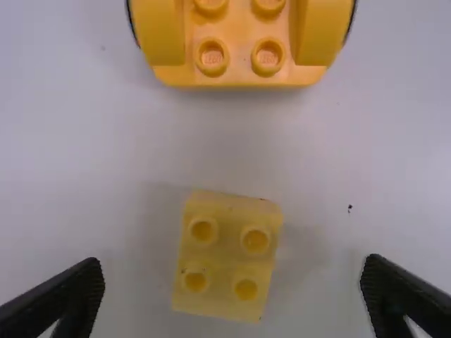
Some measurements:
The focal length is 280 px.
1. In 3D, how far are the fingertips from the pale yellow two-by-two brick at (x=225, y=263)?
0.7 cm
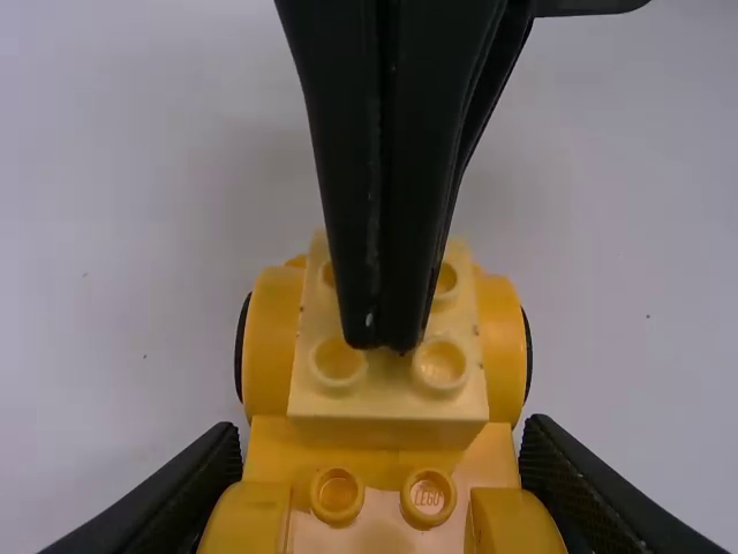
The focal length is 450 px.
2. In 3D, how far are the fingertips from the toy car at (x=273, y=358)?
A. 8.5 cm B. 5.0 cm C. 1.7 cm D. 3.0 cm
D
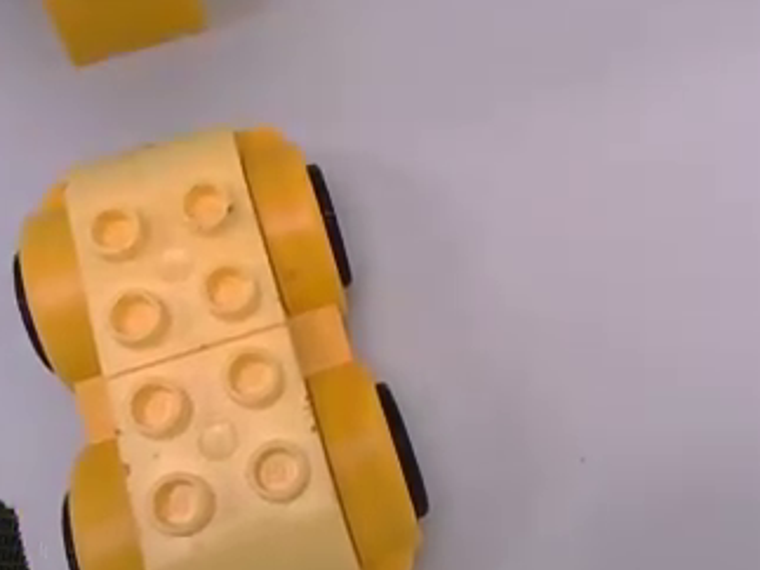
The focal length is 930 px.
3. In 3D, how far are the fingertips from the toy car at (x=260, y=524)?
A. 4.4 cm B. 9.2 cm C. 6.4 cm
C
